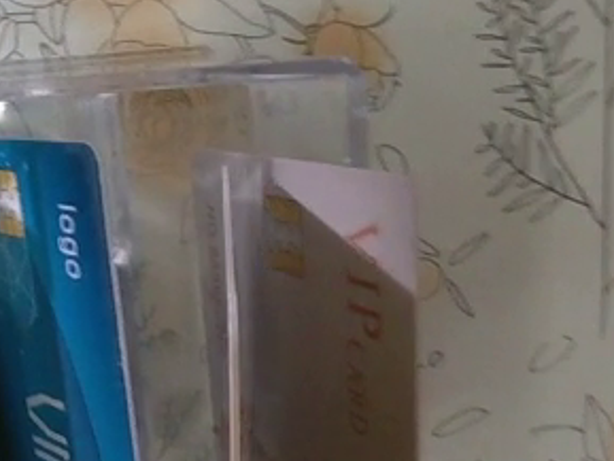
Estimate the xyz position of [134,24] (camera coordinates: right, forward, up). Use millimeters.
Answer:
(-34, 164, 40)

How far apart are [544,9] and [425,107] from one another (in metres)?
0.028

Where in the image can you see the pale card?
(351, 372)

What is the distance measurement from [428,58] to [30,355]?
0.311ft

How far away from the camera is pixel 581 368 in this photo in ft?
0.608

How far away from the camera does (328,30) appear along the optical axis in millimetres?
167

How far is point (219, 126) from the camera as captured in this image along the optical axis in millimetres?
165

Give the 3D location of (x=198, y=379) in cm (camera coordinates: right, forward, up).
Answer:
(-2.4, 18.0, -3.3)

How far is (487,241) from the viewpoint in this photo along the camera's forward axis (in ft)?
0.583

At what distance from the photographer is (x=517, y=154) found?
17.4 cm

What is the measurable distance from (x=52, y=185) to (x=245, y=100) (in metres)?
0.052

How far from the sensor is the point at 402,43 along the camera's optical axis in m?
0.168

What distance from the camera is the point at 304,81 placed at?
16.0cm

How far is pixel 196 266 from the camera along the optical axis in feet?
0.570

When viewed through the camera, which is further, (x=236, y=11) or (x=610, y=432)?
(x=610, y=432)

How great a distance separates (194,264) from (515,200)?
67 millimetres
